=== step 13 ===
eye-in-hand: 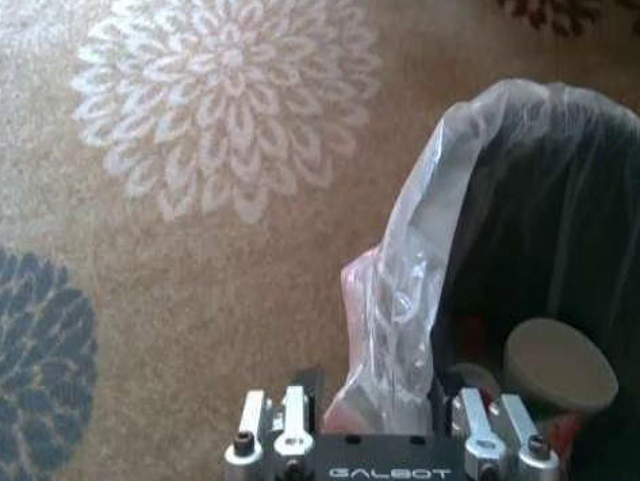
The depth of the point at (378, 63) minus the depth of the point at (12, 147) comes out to 0.109m.
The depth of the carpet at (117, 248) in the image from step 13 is 0.530m.
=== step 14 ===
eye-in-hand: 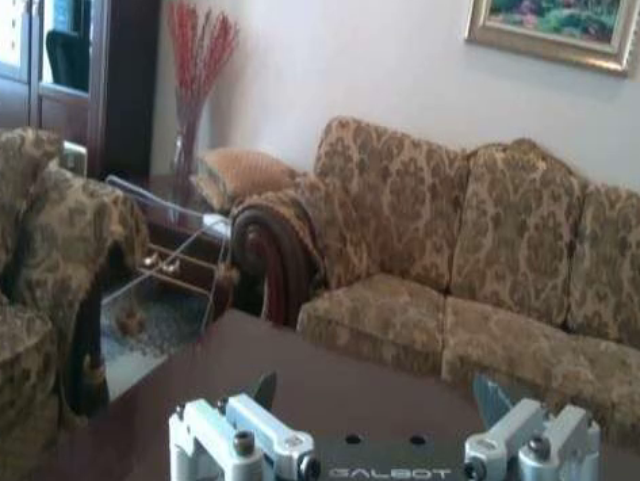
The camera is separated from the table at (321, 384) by 1.006m.
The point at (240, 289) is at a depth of 1.784m.
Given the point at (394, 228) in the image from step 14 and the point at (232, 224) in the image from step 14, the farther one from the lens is the point at (394, 228) in the image from step 14.
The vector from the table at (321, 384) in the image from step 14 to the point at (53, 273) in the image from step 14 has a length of 0.769m.
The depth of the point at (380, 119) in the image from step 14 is 2.391m.
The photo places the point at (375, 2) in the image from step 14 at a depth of 2.335m.
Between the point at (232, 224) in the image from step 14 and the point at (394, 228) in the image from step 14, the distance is 0.781m.
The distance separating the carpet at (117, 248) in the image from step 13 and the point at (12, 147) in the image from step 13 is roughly 0.192m.
